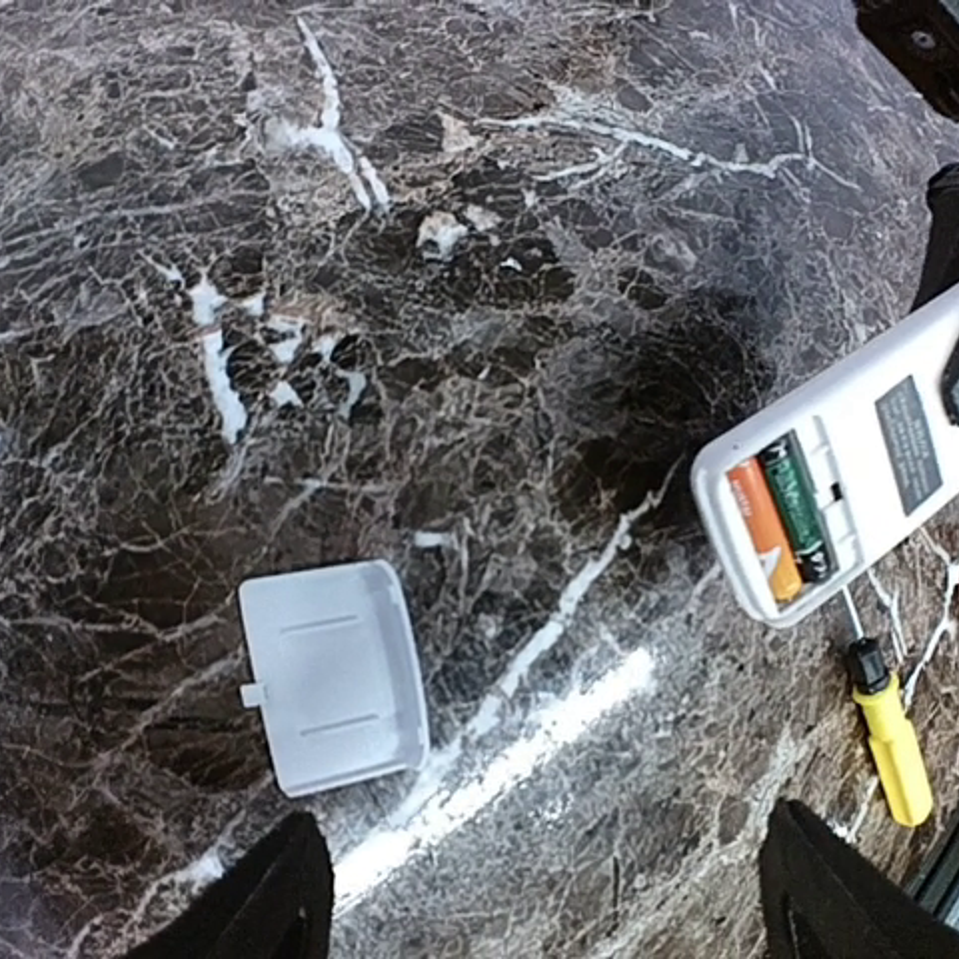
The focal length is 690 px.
1. With respect to the dark label at pixel x=902, y=418, does the screwdriver at pixel x=876, y=688 appear down or up in the frame?
Down.
2. Along the image's horizontal axis, which side of the screwdriver at pixel x=876, y=688 do the jaws fall on?
Left.
3. Is the dark label at pixel x=902, y=418 positioned on the right of my jaws?
Yes.
